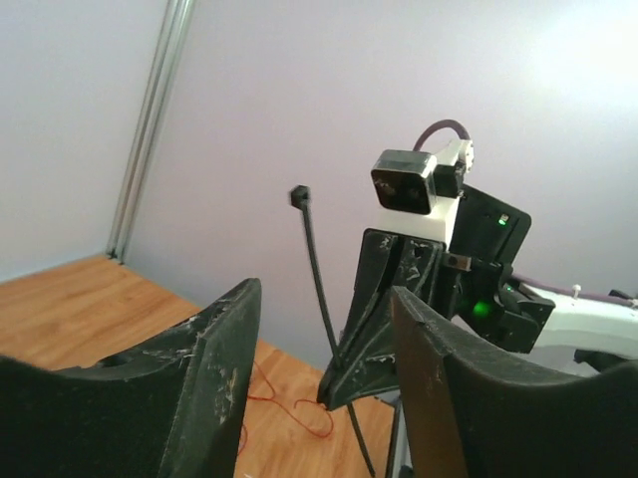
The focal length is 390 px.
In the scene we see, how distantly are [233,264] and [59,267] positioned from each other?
336 millimetres

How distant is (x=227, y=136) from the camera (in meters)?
0.811

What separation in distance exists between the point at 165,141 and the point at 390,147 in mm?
486

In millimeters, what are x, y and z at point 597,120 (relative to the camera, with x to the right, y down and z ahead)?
(454, -203, 641)

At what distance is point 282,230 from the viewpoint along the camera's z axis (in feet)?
2.691

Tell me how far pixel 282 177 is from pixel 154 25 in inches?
15.07

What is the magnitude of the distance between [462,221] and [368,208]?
1.463 ft

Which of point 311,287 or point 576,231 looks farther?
point 311,287

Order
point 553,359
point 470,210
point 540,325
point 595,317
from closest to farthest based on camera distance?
point 470,210 < point 540,325 < point 595,317 < point 553,359

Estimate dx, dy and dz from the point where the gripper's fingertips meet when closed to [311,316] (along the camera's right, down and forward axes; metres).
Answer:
(-0.029, 0.140, 0.690)

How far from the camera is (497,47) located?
657 mm

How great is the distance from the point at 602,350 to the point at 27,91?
84.6 centimetres

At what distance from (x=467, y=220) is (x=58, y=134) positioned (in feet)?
2.265

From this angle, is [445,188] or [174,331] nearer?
[174,331]

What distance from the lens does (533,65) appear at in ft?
2.127

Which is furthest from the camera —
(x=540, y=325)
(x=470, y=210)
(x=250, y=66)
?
(x=250, y=66)

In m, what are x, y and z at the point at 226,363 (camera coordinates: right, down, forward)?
(-0.026, 0.032, 0.103)

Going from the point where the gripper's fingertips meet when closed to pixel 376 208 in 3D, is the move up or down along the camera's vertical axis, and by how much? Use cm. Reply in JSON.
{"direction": "up", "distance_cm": 8.5}

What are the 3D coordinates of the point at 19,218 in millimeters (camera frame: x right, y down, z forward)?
(-526, -41, 661)

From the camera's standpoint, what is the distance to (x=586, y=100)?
0.639 meters

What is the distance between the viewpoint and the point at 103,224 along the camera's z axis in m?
0.858

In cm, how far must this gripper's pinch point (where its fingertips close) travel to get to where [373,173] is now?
14.8

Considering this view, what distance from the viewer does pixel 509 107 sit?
67.0cm

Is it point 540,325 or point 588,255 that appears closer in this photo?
point 540,325

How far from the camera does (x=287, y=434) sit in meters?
0.592

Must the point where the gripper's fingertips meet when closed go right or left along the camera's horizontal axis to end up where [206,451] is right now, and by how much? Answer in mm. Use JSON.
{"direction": "left", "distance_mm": 26}

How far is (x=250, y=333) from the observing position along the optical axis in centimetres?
13.3
